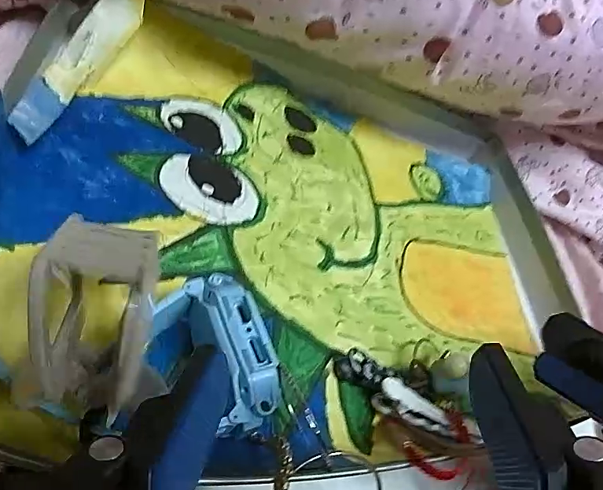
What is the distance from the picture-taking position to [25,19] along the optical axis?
0.22m

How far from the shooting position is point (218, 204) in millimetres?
238

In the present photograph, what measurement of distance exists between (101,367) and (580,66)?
30.5 centimetres

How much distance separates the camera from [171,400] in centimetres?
9.5

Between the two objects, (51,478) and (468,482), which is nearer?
(51,478)

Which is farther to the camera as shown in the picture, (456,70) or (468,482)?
(456,70)

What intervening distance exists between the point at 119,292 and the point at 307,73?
20.8cm

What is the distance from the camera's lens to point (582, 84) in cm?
27.0

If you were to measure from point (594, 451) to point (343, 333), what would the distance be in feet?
0.53

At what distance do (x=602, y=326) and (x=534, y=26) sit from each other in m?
0.26

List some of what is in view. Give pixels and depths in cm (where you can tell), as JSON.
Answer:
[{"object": "framed dinosaur painting", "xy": [342, 203], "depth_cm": 28.4}, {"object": "red cord bracelet", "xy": [433, 467]}]

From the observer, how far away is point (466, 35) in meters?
0.24

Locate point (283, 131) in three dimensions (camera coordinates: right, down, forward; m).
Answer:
(-0.012, -0.070, 0.292)

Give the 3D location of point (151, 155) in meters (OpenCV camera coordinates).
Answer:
(-0.076, -0.044, 0.232)

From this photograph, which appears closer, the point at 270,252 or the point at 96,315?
the point at 96,315

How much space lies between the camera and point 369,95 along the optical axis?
0.33m

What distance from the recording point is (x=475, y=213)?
1.167 ft

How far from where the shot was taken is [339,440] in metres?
0.19
